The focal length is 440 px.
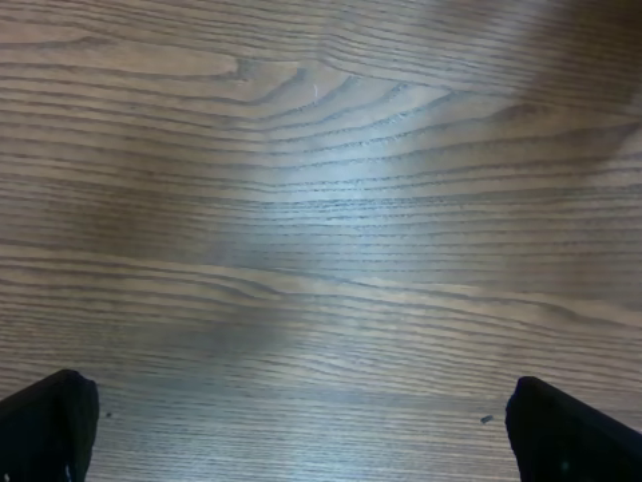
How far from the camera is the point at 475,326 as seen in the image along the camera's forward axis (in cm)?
28.6

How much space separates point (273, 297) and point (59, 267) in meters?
0.126

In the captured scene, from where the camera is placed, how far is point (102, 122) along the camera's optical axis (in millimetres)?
242

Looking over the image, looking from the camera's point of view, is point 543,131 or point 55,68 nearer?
point 55,68

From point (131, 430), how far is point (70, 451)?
0.642 ft

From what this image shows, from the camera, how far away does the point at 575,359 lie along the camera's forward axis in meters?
0.299

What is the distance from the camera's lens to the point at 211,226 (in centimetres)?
25.6

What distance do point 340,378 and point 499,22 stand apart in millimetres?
242

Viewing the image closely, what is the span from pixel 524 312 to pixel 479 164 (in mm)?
102

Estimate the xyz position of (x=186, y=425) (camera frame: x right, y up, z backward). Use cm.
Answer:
(-8.3, -11.4, -26.3)

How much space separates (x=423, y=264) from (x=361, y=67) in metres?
0.126

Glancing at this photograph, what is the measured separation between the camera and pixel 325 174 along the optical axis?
0.263m

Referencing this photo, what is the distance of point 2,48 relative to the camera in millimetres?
231

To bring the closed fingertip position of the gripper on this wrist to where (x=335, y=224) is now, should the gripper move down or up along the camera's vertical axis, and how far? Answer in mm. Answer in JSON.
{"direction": "up", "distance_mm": 44}

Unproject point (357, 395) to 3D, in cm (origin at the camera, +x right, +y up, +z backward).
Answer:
(2.3, -9.9, -27.8)

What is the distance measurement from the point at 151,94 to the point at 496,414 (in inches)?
11.70

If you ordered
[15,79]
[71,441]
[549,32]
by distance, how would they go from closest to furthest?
[71,441]
[15,79]
[549,32]

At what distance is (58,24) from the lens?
0.770 ft

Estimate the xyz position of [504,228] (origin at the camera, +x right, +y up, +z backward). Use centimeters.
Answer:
(11.7, 0.8, -28.3)

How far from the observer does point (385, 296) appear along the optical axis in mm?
275

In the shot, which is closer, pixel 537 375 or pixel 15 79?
pixel 15 79

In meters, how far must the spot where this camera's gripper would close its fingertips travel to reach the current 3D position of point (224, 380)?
0.185

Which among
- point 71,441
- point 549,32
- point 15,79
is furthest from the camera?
point 549,32

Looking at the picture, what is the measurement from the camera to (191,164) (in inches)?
9.89

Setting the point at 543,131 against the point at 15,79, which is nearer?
the point at 15,79

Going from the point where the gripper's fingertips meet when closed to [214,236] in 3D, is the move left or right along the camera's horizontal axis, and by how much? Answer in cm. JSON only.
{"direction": "left", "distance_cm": 5.8}

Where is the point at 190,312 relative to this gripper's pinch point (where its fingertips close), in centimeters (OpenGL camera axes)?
(-7.3, -0.9, -16.3)
